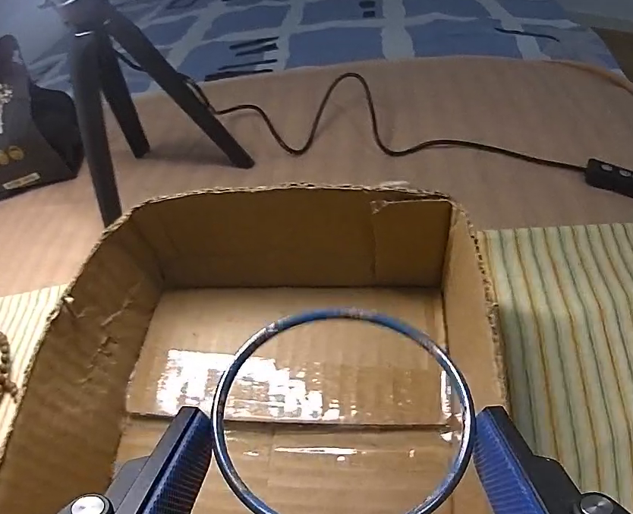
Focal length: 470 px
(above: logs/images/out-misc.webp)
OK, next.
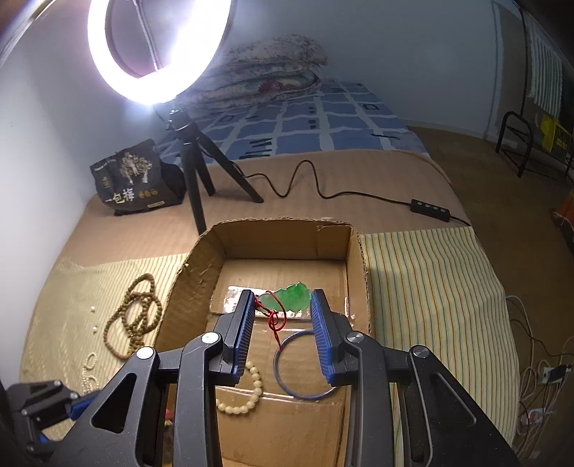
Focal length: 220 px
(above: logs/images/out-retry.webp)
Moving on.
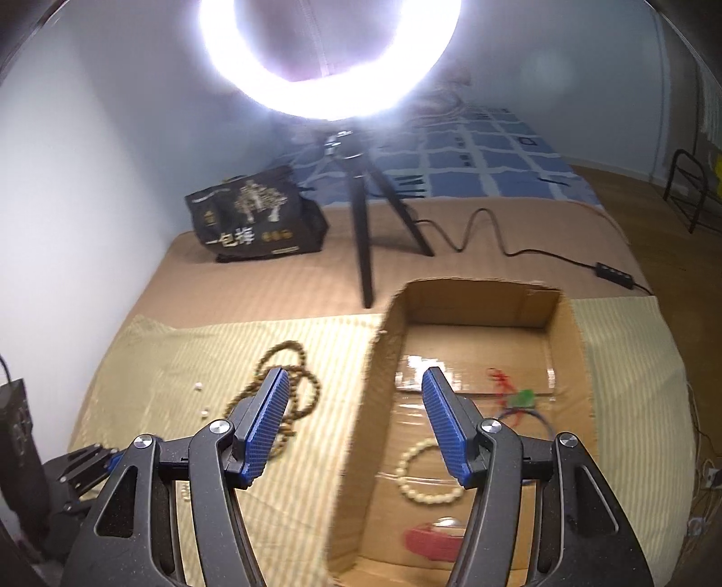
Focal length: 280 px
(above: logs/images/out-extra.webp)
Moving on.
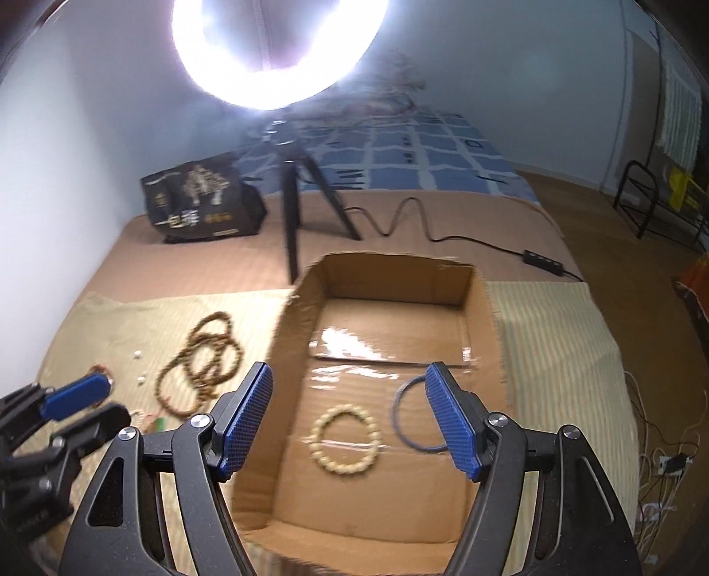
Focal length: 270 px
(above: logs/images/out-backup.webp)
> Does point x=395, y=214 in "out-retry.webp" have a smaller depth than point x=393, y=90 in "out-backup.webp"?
yes
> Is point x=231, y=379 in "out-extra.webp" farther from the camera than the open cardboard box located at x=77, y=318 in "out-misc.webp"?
yes
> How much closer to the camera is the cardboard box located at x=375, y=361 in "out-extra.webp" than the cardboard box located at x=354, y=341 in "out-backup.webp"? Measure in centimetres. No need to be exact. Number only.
5
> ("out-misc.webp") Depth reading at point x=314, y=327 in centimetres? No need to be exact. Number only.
22
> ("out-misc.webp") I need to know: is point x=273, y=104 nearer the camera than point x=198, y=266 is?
no
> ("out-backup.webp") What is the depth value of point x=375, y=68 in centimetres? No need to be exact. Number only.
70
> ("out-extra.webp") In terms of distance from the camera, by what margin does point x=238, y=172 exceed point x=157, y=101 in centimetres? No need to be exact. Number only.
37
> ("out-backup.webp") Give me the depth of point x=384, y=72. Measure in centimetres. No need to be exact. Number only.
71
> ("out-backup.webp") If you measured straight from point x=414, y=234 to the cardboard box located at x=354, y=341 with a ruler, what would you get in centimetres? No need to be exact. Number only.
20
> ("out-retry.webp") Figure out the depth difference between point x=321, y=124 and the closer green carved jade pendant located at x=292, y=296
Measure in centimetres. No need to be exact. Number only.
48
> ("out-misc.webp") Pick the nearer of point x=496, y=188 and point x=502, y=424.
point x=502, y=424
